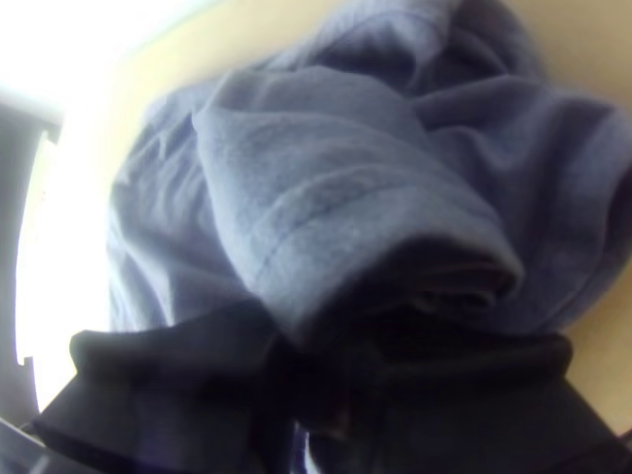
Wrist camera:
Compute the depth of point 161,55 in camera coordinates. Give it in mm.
The depth is 292 millimeters.
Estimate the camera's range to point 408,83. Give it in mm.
118 millimeters.
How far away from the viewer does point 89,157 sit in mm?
Around 366 millimeters.
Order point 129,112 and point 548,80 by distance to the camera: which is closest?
That would be point 548,80.
